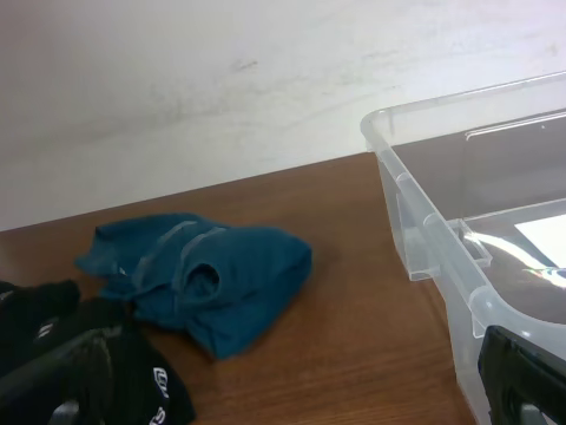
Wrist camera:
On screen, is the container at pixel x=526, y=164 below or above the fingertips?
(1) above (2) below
(1)
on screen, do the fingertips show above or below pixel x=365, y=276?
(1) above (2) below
(2)
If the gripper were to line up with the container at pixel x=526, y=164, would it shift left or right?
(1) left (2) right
(2)
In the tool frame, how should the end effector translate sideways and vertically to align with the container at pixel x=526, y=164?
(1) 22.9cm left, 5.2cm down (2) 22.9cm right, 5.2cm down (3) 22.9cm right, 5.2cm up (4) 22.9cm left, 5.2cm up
(2)
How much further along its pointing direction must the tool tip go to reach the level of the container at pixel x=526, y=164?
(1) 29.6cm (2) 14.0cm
(1)
